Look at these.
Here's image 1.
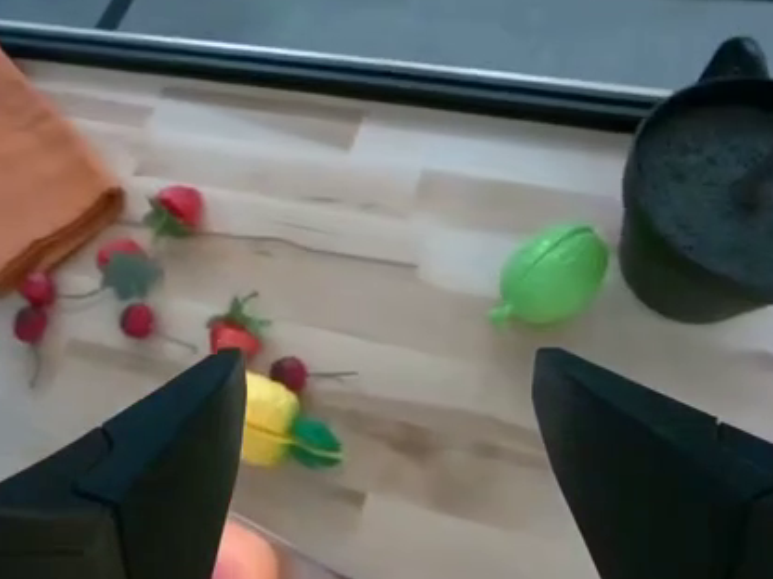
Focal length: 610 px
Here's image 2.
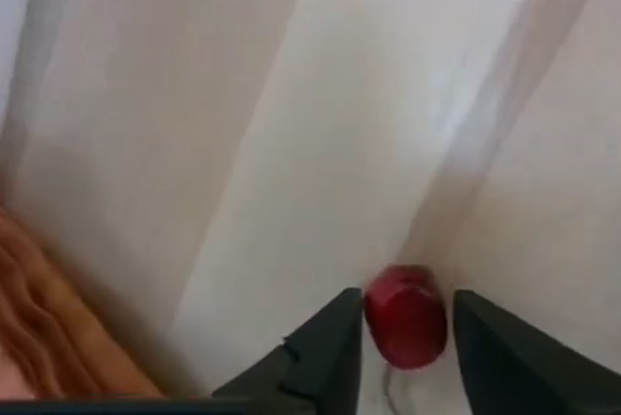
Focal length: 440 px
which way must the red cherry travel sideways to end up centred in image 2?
left

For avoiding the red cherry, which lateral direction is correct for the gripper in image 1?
right

